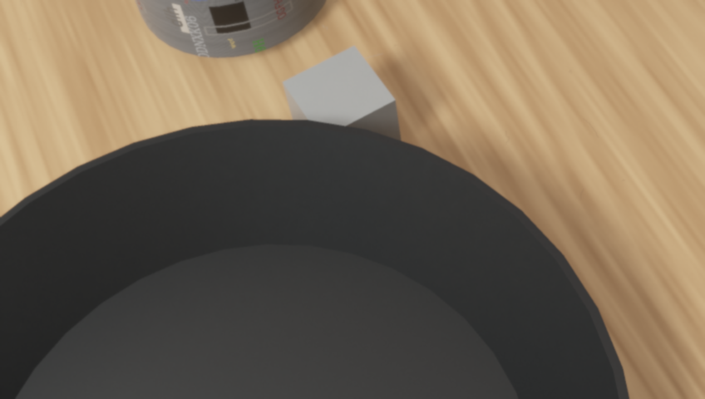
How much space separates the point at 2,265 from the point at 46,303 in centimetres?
2.2

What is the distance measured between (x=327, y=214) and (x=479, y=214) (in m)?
0.060

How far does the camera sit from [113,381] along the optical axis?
1.349 ft

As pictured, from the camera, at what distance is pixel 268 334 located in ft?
1.358

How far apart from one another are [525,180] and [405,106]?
5.8cm

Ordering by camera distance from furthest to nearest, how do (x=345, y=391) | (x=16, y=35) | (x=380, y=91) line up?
(x=16, y=35) → (x=380, y=91) → (x=345, y=391)

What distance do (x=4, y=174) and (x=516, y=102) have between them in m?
0.205

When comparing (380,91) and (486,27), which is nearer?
(380,91)

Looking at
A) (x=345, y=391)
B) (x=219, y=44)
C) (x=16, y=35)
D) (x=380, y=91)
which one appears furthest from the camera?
(x=16, y=35)

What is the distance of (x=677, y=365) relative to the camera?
1.293 ft

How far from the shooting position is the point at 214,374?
40.8cm

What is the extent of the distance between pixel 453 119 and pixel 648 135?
74 millimetres

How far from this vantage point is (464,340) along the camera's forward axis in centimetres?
40.4

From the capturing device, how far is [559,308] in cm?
37.0

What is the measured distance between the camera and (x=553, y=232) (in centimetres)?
42.7

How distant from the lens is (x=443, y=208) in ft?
1.310

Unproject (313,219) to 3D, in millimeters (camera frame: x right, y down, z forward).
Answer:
(-14, 7, 426)

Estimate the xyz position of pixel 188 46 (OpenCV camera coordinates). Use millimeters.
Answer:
(-67, -62, 480)

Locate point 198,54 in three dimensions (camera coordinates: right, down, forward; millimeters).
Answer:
(-63, -59, 483)

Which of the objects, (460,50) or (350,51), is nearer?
(350,51)

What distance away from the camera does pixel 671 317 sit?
1.324ft
